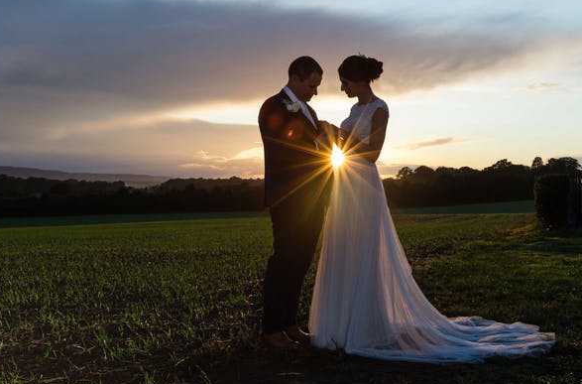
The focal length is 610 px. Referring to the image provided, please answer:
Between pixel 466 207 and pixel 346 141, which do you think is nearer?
pixel 346 141

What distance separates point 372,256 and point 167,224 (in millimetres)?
31293

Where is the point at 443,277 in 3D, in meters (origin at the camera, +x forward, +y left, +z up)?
(11.55, -2.90, -1.62)

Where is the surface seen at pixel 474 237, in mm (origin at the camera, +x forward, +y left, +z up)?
(20377, -6163, -1533)

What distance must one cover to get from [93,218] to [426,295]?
40.2m

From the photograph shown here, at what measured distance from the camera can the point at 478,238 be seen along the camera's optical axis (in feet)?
65.5

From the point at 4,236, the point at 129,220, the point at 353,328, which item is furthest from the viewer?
the point at 129,220

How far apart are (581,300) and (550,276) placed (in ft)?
8.46

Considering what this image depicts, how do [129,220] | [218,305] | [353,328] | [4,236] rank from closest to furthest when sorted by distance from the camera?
[353,328]
[218,305]
[4,236]
[129,220]

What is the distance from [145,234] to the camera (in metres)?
27.2

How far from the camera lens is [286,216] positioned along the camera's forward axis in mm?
6306

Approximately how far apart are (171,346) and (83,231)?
85.3 feet

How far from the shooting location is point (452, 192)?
48.5m

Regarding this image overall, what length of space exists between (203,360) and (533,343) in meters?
3.29

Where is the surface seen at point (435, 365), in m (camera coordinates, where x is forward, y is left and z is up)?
(5.74, -1.36, -1.63)

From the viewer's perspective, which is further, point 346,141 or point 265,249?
point 265,249

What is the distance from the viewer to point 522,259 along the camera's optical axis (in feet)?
46.1

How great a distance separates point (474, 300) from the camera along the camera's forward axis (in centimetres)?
913

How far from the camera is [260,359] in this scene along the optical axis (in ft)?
19.7

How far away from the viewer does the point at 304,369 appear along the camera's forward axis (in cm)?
564

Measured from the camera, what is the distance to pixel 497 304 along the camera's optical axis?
8740mm

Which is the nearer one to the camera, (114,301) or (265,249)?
(114,301)

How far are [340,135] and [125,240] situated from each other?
1865 centimetres
